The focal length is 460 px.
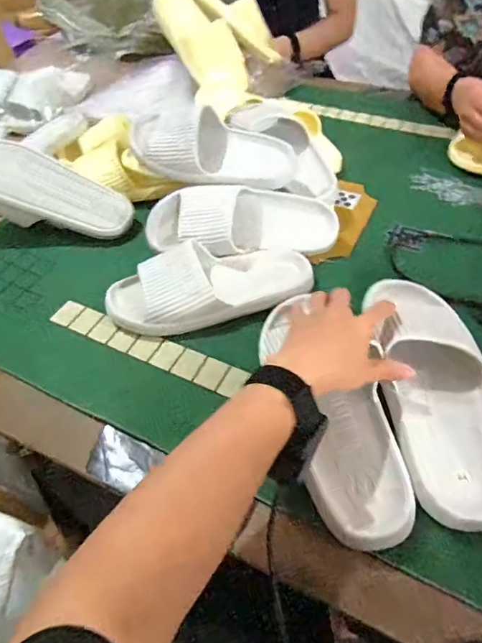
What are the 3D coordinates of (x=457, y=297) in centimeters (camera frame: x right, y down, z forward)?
(27.4, -3.0, 58.3)

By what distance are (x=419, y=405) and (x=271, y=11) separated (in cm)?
104.6

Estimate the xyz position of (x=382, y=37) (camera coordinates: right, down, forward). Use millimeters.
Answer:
(638, -1275, 2068)

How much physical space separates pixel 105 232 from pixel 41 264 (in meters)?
0.097

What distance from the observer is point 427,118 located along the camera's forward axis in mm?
985

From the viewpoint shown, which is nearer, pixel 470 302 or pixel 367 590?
pixel 367 590

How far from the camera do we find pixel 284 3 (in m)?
1.089

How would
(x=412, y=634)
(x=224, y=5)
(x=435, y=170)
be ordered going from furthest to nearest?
(x=224, y=5), (x=435, y=170), (x=412, y=634)

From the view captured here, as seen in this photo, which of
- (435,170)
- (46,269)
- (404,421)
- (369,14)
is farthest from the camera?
(369,14)

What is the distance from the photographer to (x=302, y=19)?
1.107 m

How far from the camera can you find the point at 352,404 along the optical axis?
17.94 inches

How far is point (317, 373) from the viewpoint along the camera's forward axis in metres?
0.432

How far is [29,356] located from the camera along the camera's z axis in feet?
1.812

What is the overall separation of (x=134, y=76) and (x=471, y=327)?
2.928ft

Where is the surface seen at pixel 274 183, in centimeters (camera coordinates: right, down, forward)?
(4.8, -19.8, 66.4)

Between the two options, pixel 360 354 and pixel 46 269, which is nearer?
pixel 360 354

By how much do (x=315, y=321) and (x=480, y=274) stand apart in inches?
11.14

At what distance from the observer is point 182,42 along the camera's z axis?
0.894 meters

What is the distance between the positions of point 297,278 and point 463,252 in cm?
23.5

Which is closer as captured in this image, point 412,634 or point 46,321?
point 412,634

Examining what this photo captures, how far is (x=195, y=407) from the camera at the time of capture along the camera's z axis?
1.648 feet

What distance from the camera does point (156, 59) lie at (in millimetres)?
1102

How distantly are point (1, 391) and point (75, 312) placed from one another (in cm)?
12.5
